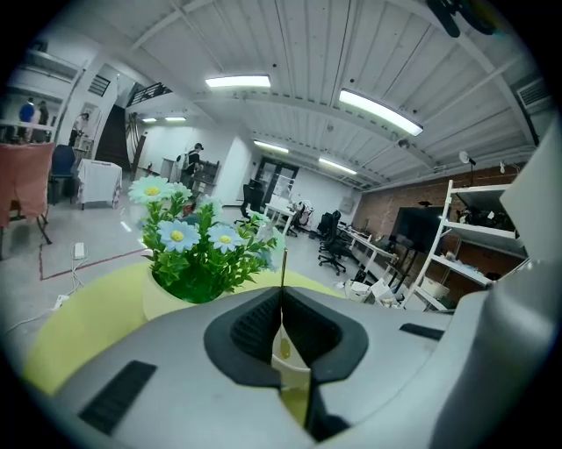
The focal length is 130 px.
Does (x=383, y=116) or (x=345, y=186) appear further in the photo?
(x=345, y=186)

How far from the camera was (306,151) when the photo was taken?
437.4 cm

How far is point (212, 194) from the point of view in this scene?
401.2cm

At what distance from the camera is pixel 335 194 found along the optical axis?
4.972m

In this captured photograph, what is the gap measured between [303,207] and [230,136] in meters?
3.364

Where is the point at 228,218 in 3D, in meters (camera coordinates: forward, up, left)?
(3.590, 0.098, 1.431)

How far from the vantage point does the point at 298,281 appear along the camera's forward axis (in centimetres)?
40.4

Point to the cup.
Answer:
(291, 358)

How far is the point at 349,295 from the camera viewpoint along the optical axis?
69.36 inches

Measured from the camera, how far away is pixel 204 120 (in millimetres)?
3789

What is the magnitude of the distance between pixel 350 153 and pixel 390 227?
252.8 centimetres

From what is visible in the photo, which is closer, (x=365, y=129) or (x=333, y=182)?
(x=365, y=129)

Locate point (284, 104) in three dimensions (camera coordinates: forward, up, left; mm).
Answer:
(2224, 2437, -105)

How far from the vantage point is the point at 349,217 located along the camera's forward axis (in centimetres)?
497.4

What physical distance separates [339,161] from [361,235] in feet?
8.640

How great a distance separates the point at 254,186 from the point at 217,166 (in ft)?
7.026

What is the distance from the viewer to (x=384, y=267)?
2693 millimetres

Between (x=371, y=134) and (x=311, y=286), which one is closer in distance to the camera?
(x=311, y=286)
